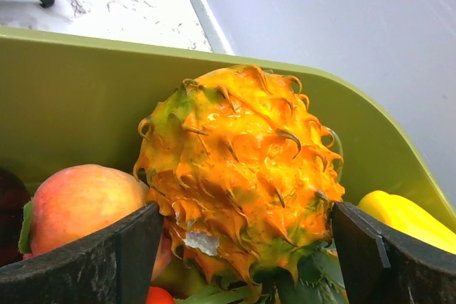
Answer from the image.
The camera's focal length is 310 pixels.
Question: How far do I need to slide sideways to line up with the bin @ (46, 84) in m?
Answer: 0.10 to the left

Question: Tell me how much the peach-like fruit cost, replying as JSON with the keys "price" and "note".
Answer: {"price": null, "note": "The price can't be told from the photo."}

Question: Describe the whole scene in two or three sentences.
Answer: A green container holds several fruit-like items, including a large spiky orange one, a peach-like one and a smooth yellow one. Two dark gripper fingers reach in from the bottom, on either side of the orange item. Behind the container are a plain grey surface and a white area with dark specks.

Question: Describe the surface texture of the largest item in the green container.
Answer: It is glossy and bumpy, with many curled, pointed spikes.

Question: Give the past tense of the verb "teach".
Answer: Taught

